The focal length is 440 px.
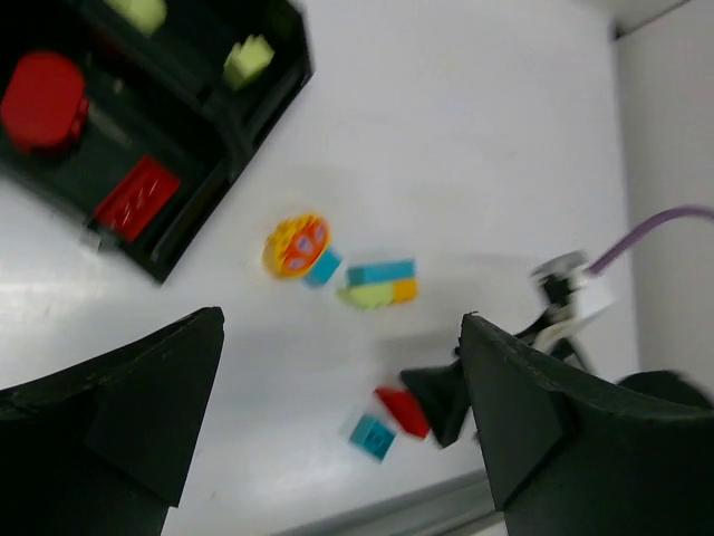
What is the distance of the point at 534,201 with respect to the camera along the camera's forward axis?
620 mm

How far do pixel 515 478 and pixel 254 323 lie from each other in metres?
0.320

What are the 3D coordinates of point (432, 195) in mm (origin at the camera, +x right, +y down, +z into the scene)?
(89, -90, 518)

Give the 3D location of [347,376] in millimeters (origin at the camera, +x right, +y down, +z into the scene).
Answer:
(-9, 104, 435)

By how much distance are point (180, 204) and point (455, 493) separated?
0.431 meters

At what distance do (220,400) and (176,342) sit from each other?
280 millimetres

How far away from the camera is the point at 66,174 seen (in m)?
0.322

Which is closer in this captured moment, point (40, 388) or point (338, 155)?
point (40, 388)

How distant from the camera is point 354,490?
1.403ft

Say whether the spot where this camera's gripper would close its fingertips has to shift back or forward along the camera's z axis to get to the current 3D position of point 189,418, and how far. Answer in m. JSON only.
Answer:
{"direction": "back", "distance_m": 0.028}

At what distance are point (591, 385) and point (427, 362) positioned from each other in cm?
41.6

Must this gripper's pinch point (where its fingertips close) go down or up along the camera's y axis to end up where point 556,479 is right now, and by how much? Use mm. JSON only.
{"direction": "down", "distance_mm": 20}

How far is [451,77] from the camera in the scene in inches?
21.81

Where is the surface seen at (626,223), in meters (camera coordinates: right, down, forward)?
(0.466, -0.083, 0.750)

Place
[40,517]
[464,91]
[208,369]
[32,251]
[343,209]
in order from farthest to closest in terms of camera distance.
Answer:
[464,91], [343,209], [32,251], [208,369], [40,517]

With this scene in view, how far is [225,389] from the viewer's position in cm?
37.2

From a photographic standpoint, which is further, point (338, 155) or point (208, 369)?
point (338, 155)

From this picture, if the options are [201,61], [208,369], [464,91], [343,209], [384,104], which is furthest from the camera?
[464,91]

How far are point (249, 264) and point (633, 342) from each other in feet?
2.169

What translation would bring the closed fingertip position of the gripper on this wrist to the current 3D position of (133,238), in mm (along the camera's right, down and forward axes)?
(-158, -41, 169)

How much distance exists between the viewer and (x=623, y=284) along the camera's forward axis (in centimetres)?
72.5

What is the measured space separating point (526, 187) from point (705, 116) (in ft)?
1.148

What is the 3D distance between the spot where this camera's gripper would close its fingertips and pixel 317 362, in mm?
281

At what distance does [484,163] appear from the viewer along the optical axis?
572mm

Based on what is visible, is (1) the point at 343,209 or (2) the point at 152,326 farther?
(1) the point at 343,209

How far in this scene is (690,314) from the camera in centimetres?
70.2

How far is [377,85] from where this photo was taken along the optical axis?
0.490 metres
